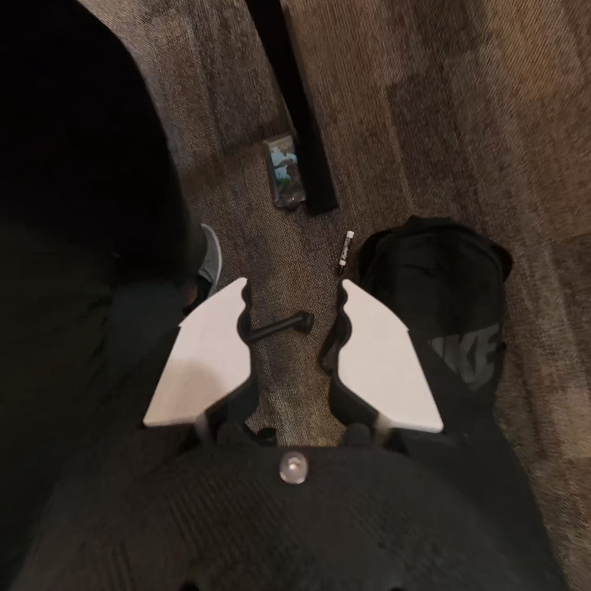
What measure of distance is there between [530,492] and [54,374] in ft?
0.795

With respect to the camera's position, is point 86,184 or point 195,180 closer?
point 86,184

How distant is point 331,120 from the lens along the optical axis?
2.259 feet

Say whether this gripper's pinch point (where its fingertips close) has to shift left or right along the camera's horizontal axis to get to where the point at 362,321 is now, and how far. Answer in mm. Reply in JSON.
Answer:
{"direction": "right", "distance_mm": 27}

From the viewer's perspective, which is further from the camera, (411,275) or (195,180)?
(195,180)

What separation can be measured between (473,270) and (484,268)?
0.059ft

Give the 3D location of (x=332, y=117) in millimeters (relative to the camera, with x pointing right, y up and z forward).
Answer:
(102, 494, 688)

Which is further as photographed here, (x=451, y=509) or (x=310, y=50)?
(x=310, y=50)

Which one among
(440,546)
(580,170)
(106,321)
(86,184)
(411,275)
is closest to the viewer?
(440,546)

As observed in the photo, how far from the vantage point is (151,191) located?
0.265 metres

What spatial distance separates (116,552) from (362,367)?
65 mm

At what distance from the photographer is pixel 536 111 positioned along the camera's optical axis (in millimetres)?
572

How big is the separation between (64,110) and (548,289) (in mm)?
862

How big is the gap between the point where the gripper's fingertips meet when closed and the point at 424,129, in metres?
0.720

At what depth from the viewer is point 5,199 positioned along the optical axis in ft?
0.468

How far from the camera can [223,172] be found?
775mm

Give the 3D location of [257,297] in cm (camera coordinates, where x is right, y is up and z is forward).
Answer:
(-11.6, -0.7, 76.6)

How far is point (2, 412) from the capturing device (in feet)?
0.467

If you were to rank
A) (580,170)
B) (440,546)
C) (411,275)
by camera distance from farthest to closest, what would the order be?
(580,170) → (411,275) → (440,546)

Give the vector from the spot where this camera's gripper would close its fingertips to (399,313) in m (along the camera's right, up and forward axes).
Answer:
(0.222, -0.045, 0.383)

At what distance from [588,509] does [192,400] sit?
988 millimetres

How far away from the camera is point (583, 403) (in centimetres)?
57.0

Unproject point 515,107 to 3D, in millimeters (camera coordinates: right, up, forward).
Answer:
(515, 440, 582)

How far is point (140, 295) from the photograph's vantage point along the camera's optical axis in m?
0.260

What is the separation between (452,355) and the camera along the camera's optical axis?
502 mm

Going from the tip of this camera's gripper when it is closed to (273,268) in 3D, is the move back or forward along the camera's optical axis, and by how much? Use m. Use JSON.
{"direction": "forward", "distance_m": 0.604}
